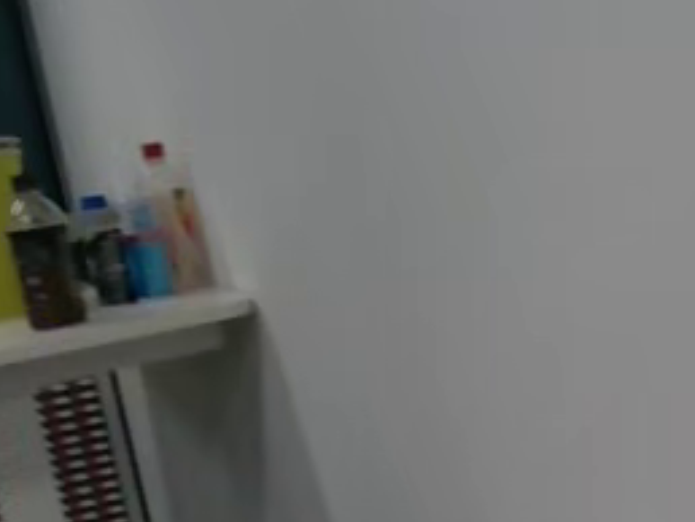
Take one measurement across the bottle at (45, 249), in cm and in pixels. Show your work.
Real span ≈ 6.2 cm
Edge pixels: (15, 255), (68, 245)
Apparent span = √((68 - 15)² + (255 - 245)²) = 54 px
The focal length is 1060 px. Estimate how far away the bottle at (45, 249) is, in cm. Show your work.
Depth = focal length · real span / apparent span = 1060 · 6.2 / 54 = 121.7 cm
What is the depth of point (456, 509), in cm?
84.2
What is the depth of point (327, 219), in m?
0.974
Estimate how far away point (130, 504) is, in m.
3.434
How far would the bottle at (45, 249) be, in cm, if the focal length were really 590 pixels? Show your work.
Depth = focal length · real span / apparent span = 590 · 6.2 / 54 = 67.7 cm
